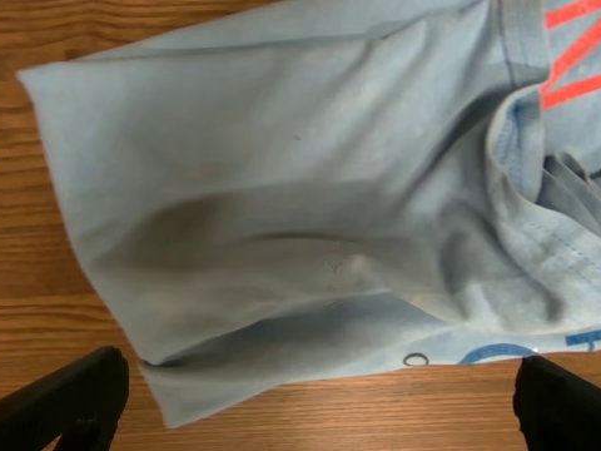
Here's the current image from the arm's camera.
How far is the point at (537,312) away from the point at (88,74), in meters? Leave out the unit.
0.244
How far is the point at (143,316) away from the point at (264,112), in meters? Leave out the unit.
0.122
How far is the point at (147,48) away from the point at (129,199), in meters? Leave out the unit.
0.071
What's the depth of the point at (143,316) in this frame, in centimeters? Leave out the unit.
21.6
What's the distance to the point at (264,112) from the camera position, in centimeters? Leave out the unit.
19.0
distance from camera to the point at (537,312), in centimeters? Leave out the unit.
20.0
